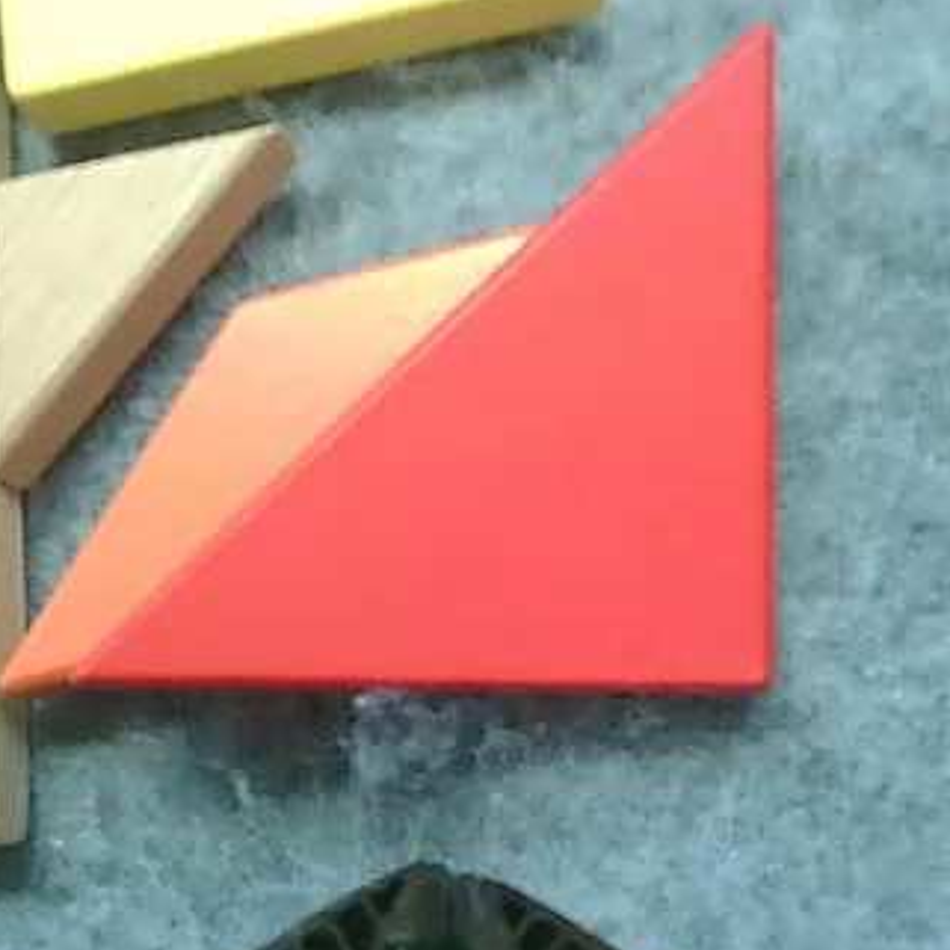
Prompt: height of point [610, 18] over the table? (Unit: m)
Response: 0.000 m

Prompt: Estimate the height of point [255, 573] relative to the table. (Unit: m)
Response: 0.018 m

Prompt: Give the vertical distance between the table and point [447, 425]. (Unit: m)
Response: 0.016 m

